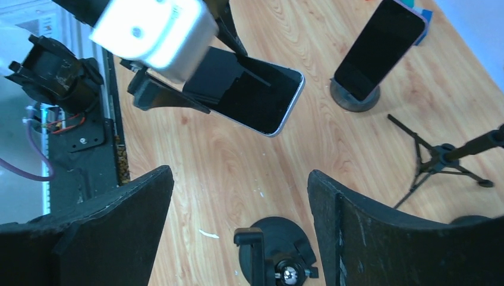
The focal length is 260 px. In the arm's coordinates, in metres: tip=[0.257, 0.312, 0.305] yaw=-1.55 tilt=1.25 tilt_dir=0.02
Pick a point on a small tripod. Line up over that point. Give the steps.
Small tripod: at (447, 155)
Going straight down, the gripper lands at: (247, 217)
Error right in the picture ≈ 0.286 m
Error up in the picture ≈ 0.075 m
Picture right, in the arm's axes = (cos(yaw), sin(yaw)) = (cos(-1.55), sin(-1.55)) = (0.021, -1.000)
Picture up, in the arm's axes = (-sin(yaw), cos(yaw)) = (1.000, 0.021)
Move = error right * picture right + error up * picture up = 0.286 * (0.021, -1.000) + 0.075 * (1.000, 0.021) = (0.081, -0.284) m
Target = tip + move = (0.257, 0.312) + (0.081, -0.284) = (0.338, 0.028) m
Length of the move = sqrt(0.081^2 + (-0.284)^2) = 0.295 m
Already lined up (within 0.02 m)? 0.295 >= 0.02, so no
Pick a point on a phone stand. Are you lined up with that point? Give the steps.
Phone stand: at (345, 99)
Going straight down, the gripper lands at: (247, 217)
Error right in the picture ≈ 0.182 m
Error up in the picture ≈ 0.206 m
Picture right, in the arm's axes = (cos(yaw), sin(yaw)) = (cos(-1.55), sin(-1.55)) = (0.021, -1.000)
Picture up, in the arm's axes = (-sin(yaw), cos(yaw)) = (1.000, 0.021)
Move = error right * picture right + error up * picture up = 0.182 * (0.021, -1.000) + 0.206 * (1.000, 0.021) = (0.210, -0.178) m
Target = tip + move = (0.257, 0.312) + (0.210, -0.178) = (0.467, 0.134) m
Length of the move = sqrt(0.210^2 + (-0.178)^2) = 0.275 m
Lined up (within 0.02 m)? 0.275 >= 0.02, so no
